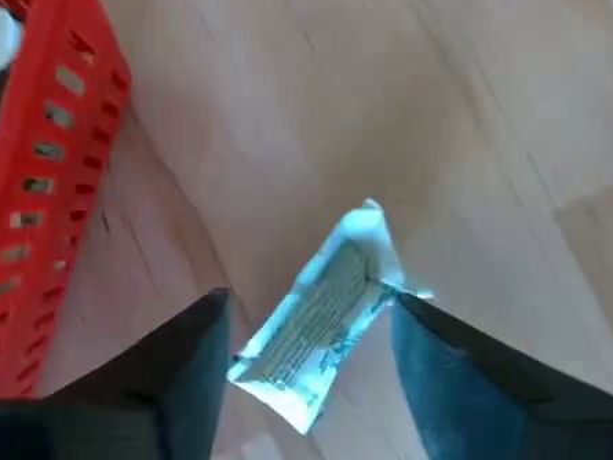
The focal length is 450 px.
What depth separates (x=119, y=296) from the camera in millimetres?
122

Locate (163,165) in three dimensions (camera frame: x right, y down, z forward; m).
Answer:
(-0.040, -0.018, 0.121)

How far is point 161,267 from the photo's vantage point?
0.397 ft

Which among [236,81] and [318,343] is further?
[236,81]

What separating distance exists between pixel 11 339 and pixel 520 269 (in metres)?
0.122

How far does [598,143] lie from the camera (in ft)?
0.386

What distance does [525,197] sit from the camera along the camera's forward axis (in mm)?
118

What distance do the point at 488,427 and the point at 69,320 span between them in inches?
4.28

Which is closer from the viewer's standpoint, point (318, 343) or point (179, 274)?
point (318, 343)

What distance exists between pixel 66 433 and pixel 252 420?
88 millimetres

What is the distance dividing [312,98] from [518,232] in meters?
0.064

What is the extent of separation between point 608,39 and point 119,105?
4.97 inches

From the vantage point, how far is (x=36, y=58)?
7.0 centimetres

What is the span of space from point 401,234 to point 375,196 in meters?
0.012

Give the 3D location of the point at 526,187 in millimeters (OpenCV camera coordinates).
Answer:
(56, -11, 118)

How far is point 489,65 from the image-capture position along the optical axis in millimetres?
119

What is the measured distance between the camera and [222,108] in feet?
0.396

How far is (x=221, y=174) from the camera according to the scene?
0.121m

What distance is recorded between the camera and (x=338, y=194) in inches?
4.70

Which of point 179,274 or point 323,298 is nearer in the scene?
point 323,298

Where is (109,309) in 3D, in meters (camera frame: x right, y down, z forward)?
(-0.056, 0.022, 0.122)
